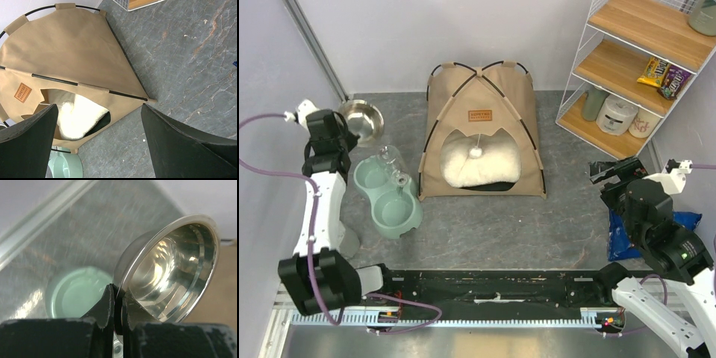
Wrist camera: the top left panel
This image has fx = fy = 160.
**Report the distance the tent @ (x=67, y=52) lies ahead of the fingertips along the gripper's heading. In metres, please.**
0.279 meters

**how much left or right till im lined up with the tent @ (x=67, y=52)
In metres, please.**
left: 0.090 meters

